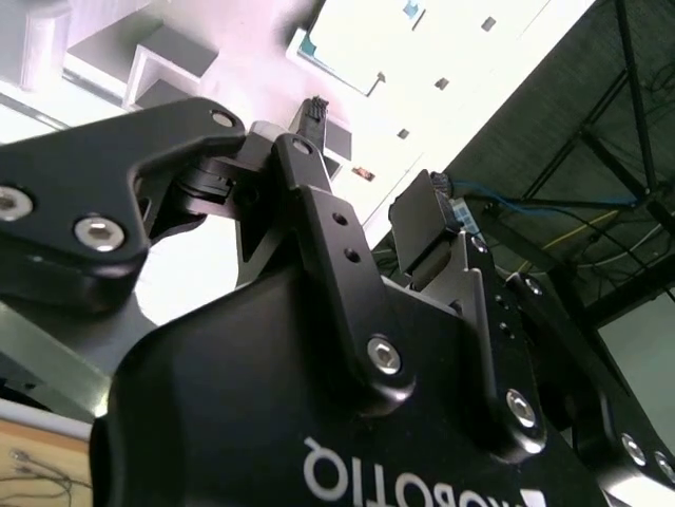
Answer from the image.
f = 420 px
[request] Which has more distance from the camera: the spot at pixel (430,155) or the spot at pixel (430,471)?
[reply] The spot at pixel (430,155).
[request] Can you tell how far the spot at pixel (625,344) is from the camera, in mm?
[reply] Approx. 1110 millimetres.
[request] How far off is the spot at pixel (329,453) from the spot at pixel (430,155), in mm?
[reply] Approx. 258 millimetres.
